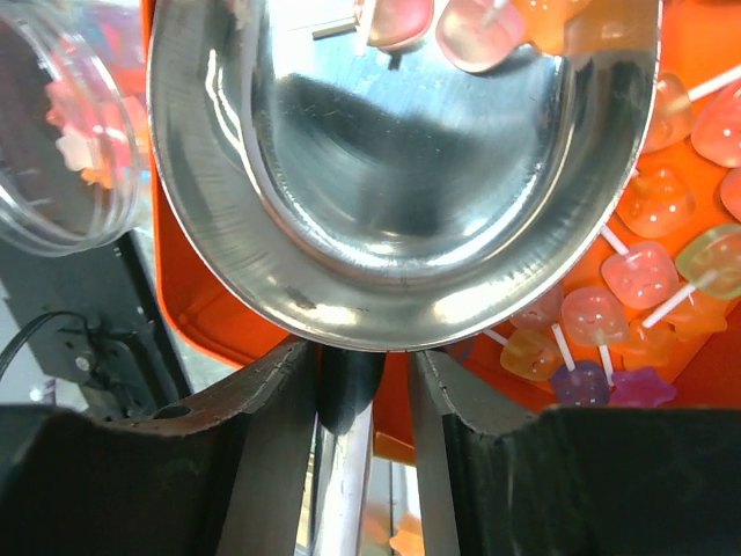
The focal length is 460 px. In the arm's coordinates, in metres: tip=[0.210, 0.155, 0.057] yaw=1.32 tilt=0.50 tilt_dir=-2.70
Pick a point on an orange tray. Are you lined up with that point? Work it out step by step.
Orange tray: pixel (701, 49)
Going straight down, the gripper lands at: (363, 332)
Offset right in the image ~ 0.081 m
Offset up in the image ~ 0.082 m
Image right, in the arm's axes = (cos(yaw), sin(yaw)) = (cos(1.32), sin(1.32)) = (0.248, 0.969)
Image up, in the arm's axes = (-sin(yaw), cos(yaw)) = (-0.969, 0.248)
Move = offset right * image right + offset up * image up = 0.081 * (0.248, 0.969) + 0.082 * (-0.969, 0.248) = (-0.059, 0.099) m
Target = tip + move = (0.210, 0.155) + (-0.059, 0.099) = (0.151, 0.254) m
Length of the move = sqrt((-0.059)**2 + 0.099**2) = 0.115 m
Lined up (within 0.02 m)? 0.115 >= 0.02, so no
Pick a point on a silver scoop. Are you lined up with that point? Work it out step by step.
Silver scoop: pixel (384, 202)
Going straight down, the gripper lands at: (363, 332)
Offset right in the image ~ 0.009 m
Offset up in the image ~ 0.047 m
Image right, in the arm's axes = (cos(yaw), sin(yaw)) = (cos(1.32), sin(1.32)) = (0.248, 0.969)
Image up, in the arm's axes = (-sin(yaw), cos(yaw)) = (-0.969, 0.248)
Move = offset right * image right + offset up * image up = 0.009 * (0.248, 0.969) + 0.047 * (-0.969, 0.248) = (-0.043, 0.020) m
Target = tip + move = (0.210, 0.155) + (-0.043, 0.020) = (0.167, 0.175) m
Length of the move = sqrt((-0.043)**2 + 0.020**2) = 0.047 m
Lined up (within 0.02 m)? 0.047 >= 0.02, so no
